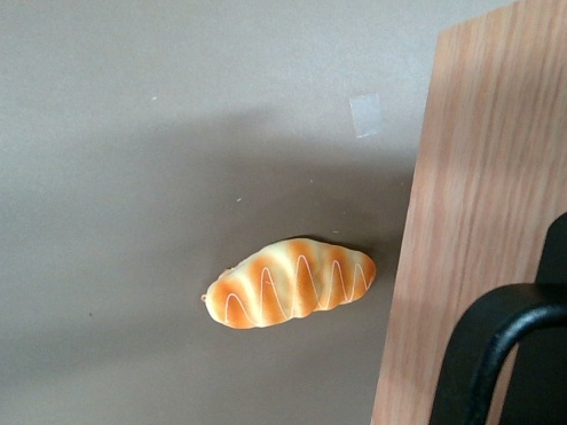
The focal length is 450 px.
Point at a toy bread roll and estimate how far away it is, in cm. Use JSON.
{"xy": [290, 283], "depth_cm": 32.5}
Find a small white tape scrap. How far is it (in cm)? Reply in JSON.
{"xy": [364, 115], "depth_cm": 34.7}
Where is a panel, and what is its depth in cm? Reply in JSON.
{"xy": [508, 136], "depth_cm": 13.6}
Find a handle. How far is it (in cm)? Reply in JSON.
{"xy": [495, 366], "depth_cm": 10.4}
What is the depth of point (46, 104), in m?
0.28
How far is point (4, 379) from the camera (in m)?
0.32
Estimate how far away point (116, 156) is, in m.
0.30
